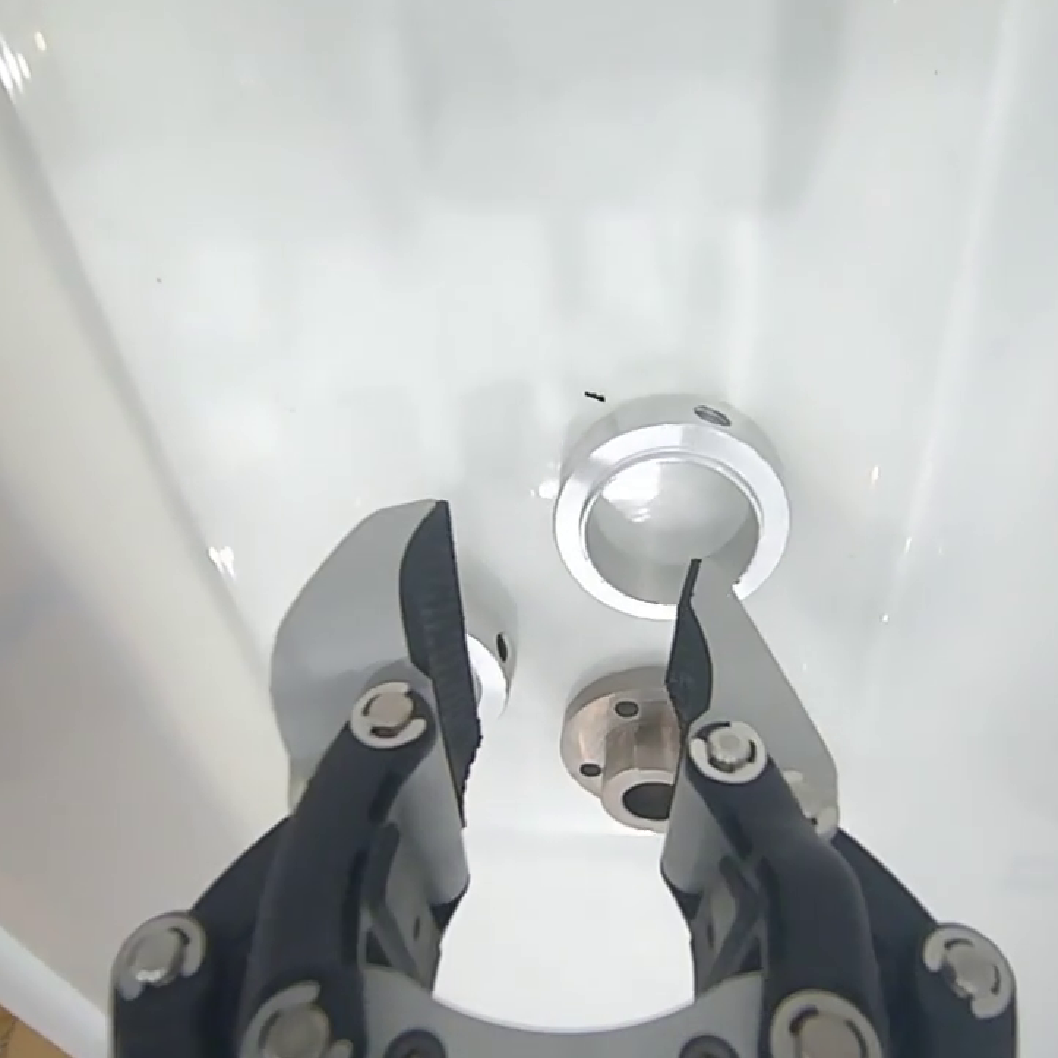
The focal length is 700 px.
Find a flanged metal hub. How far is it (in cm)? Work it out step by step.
Location: (624, 749)
Opposite edges: (613, 817), (625, 669)
Apparent size = √((625 − 613)² + (817 − 669)²) = 148 px
Real size ≈ 4.1 cm
Distance from the camera = focal length × real size ÷ apparent size = 700 × 4.1 ÷ 148 = 19.4 cm
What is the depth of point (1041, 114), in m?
0.109
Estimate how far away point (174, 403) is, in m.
0.159
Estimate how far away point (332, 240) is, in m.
0.133
